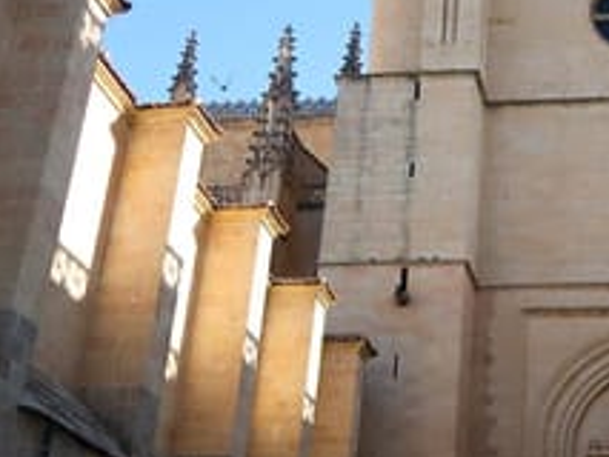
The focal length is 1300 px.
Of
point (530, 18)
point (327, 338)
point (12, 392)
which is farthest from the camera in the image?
point (530, 18)

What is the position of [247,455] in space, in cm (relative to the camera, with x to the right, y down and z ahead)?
(-66, 279, 1651)

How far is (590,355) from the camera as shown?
20.1 metres

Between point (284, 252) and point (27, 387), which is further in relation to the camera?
point (284, 252)

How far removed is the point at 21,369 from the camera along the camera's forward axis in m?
10.2

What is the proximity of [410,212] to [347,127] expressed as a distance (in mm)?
2063

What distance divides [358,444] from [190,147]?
700 cm

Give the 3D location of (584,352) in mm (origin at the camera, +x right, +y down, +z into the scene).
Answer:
(4399, 1979, 20187)

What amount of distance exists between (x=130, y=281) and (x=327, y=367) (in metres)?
6.06

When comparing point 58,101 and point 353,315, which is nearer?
point 58,101

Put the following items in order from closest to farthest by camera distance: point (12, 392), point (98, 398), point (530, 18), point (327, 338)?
point (12, 392) < point (98, 398) < point (327, 338) < point (530, 18)

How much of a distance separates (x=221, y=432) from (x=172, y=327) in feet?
4.78

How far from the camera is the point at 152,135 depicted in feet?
45.9

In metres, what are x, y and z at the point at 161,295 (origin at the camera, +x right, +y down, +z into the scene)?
(-1.37, 0.65, 13.24)

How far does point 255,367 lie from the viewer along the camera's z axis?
52.3ft

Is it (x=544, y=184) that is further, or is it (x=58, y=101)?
(x=544, y=184)

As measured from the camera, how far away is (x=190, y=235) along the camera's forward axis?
49.3ft

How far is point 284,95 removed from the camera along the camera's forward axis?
24067mm

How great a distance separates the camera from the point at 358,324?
20.3 meters

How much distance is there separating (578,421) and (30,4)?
1162 centimetres

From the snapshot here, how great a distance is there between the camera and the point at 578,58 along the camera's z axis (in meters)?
22.6

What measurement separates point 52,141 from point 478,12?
1281 centimetres

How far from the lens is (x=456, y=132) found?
70.1 feet
